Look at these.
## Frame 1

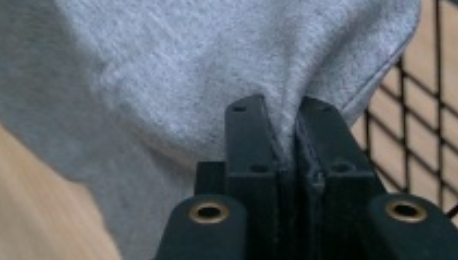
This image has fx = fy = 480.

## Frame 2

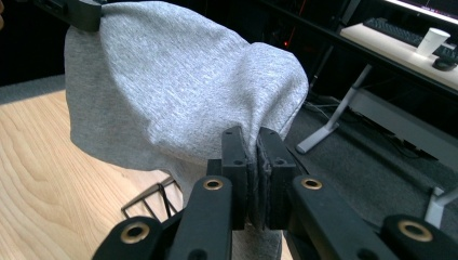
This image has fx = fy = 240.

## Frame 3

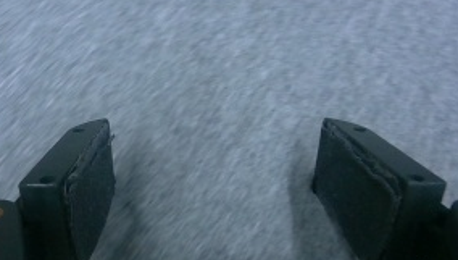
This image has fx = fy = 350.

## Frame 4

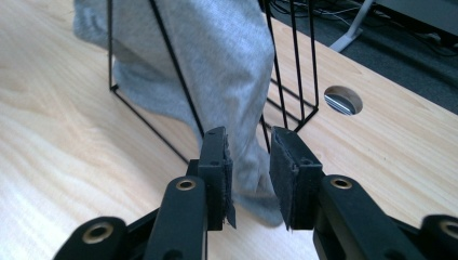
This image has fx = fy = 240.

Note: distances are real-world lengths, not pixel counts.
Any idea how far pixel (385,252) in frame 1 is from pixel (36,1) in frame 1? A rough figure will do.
A string stretched from pixel (385,252) in frame 1 to pixel (36,1) in frame 1 would measure 7 inches.
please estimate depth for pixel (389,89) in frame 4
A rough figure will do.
The z-distance from the camera to pixel (389,89) in frame 4 is 13 inches.
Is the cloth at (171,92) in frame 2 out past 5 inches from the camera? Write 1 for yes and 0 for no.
1
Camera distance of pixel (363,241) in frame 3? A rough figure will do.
The camera is separated from pixel (363,241) in frame 3 by 3 inches.
